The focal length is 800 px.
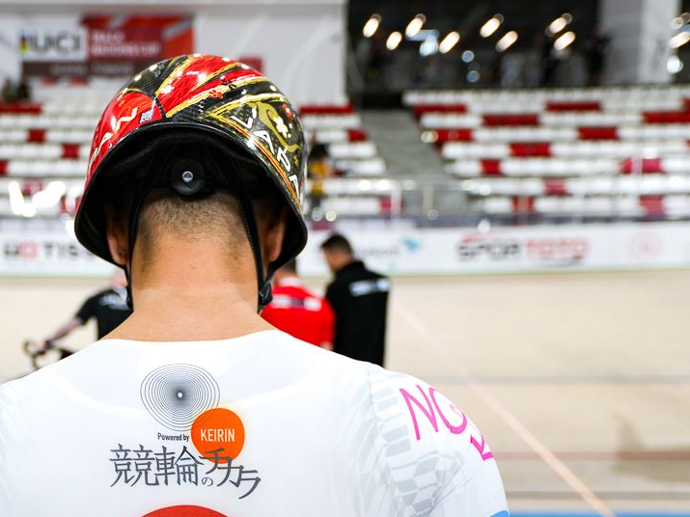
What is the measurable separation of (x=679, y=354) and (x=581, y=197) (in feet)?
22.7

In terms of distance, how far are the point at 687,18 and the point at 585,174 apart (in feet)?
45.4

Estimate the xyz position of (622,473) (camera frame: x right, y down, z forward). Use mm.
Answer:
(1909, 1569, 5985)

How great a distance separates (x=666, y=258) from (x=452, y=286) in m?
4.23

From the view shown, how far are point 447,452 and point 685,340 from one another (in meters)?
10.2

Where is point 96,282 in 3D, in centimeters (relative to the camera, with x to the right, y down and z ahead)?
(-432, 41, 1332)

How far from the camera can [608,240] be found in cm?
1564

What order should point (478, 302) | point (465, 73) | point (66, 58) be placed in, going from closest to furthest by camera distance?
point (478, 302)
point (66, 58)
point (465, 73)

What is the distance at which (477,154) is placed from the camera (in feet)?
69.5

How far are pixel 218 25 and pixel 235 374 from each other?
73.3 ft

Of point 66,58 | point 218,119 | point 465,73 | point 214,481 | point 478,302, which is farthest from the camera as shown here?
point 465,73

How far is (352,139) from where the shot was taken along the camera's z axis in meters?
21.6

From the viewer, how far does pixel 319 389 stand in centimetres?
85

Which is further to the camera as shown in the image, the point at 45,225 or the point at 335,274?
the point at 45,225

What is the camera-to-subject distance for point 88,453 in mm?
772

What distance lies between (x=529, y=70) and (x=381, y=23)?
5.28 m

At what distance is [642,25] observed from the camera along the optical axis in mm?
25555

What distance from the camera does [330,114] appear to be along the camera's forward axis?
73.5 feet

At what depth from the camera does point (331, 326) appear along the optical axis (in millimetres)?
4274

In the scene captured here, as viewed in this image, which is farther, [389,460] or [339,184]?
[339,184]

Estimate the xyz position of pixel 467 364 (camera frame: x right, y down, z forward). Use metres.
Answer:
(1.24, 1.20, 8.96)

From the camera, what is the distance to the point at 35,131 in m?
19.6

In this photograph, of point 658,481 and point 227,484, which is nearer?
point 227,484
